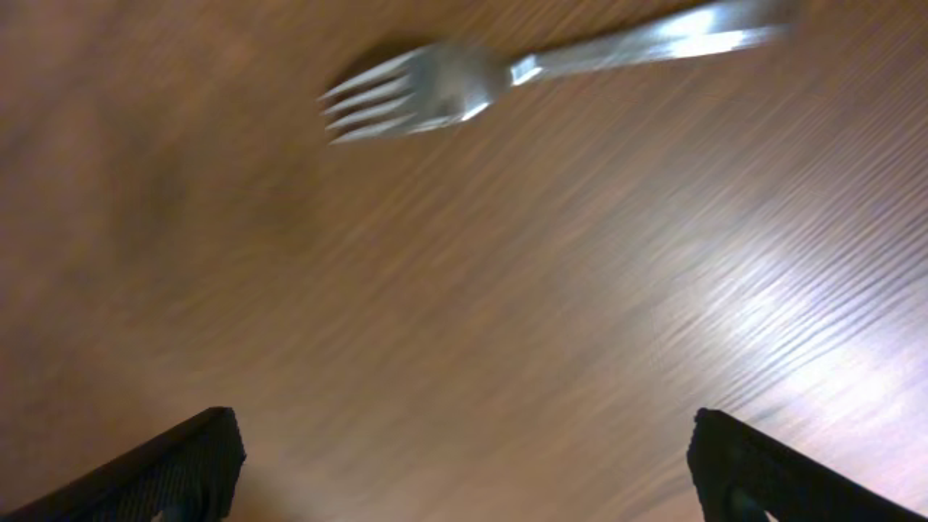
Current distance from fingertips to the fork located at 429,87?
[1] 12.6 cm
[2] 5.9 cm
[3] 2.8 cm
[1] 12.6 cm
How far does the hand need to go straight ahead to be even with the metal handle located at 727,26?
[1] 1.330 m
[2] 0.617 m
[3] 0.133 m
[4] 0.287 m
[3] 0.133 m
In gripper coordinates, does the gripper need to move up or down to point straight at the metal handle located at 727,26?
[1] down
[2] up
[2] up
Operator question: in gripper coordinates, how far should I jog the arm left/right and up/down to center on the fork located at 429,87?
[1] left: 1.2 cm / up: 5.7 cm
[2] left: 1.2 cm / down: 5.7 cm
[1] left: 1.2 cm / up: 5.7 cm
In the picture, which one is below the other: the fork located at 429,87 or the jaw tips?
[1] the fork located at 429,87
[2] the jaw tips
[2] the jaw tips
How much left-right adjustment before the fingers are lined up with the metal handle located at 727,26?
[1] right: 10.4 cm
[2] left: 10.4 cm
[1] right: 10.4 cm
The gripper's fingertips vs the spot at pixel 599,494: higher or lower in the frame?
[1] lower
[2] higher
[2] higher
